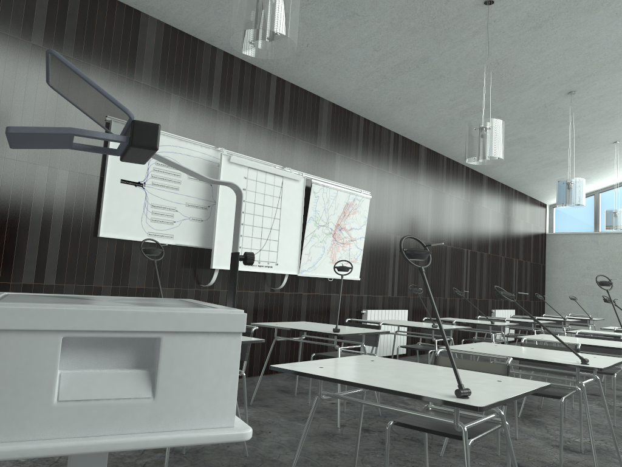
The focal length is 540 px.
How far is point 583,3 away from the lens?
18.6 feet

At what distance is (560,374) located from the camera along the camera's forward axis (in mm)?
3598

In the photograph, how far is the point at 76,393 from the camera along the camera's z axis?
1.06m

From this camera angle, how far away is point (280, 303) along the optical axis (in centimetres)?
591

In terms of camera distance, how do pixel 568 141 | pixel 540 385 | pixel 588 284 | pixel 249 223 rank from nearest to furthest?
1. pixel 540 385
2. pixel 249 223
3. pixel 568 141
4. pixel 588 284

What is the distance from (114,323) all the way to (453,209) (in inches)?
340

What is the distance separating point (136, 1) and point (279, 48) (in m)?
2.22

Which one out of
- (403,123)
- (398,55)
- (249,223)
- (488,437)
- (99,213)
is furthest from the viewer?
(403,123)

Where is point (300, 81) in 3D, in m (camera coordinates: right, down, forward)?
(-0.11, -1.74, 6.17)

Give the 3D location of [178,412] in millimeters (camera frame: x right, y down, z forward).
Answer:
(-281, 380, 1144)

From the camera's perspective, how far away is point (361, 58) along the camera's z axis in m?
5.94

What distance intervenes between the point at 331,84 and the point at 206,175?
211 centimetres

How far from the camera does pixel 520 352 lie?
3.23 m

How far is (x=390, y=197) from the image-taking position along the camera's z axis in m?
7.70

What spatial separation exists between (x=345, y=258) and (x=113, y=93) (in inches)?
133

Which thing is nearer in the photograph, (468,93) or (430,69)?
(430,69)

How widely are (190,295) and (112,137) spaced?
3.85 meters

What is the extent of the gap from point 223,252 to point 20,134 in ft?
12.6

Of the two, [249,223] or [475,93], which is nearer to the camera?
[249,223]

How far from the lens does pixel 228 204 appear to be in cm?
506

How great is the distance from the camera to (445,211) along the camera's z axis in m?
9.00

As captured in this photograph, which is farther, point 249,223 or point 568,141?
point 568,141

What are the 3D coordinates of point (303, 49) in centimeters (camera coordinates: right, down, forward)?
(-8, -192, 562)
